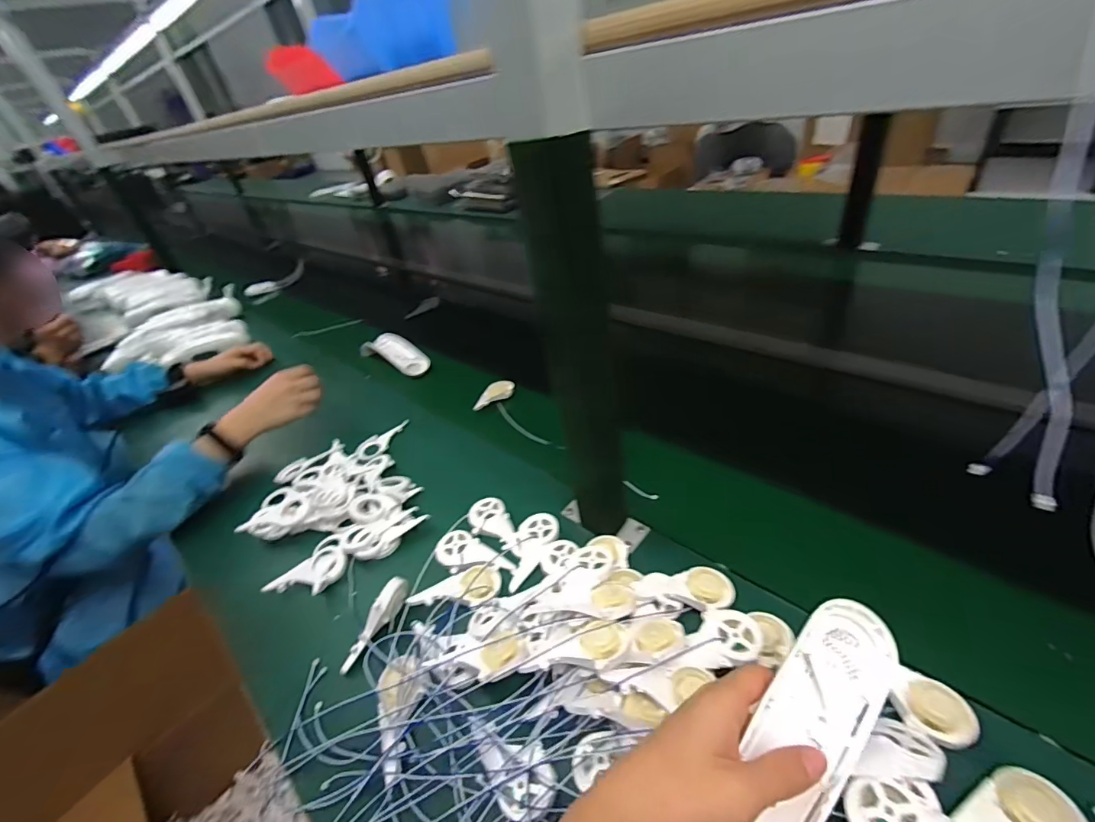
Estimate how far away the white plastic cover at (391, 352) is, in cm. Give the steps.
Opposite edges: (365, 342), (427, 372)
Real span ≈ 14.3 cm
Span in the image = √((427 - 365)² + (372 - 342)²) = 69 px
Focal length ≈ 460 px
Distance = focal length · real span / span in the image = 460 · 14.3 / 69 = 95.3 cm
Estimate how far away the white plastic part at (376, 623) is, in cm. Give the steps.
Opposite edges: (405, 579), (340, 673)
Real span ≈ 11.6 cm
Span in the image = √((405 - 340)² + (673 - 579)²) = 114 px
Distance = focal length · real span / span in the image = 460 · 11.6 / 114 = 46.8 cm
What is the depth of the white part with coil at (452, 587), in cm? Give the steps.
Opposite edges: (411, 605), (498, 569)
Real span ≈ 9.9 cm
Span in the image = √((498 - 411)² + (605 - 569)²) = 94 px
Distance = focal length · real span / span in the image = 460 · 9.9 / 94 = 48.4 cm
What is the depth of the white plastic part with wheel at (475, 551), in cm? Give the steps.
Opposite edges: (446, 533), (511, 573)
Real span ≈ 8.6 cm
Span in the image = √((511 - 446)² + (573 - 533)²) = 76 px
Distance = focal length · real span / span in the image = 460 · 8.6 / 76 = 52.1 cm
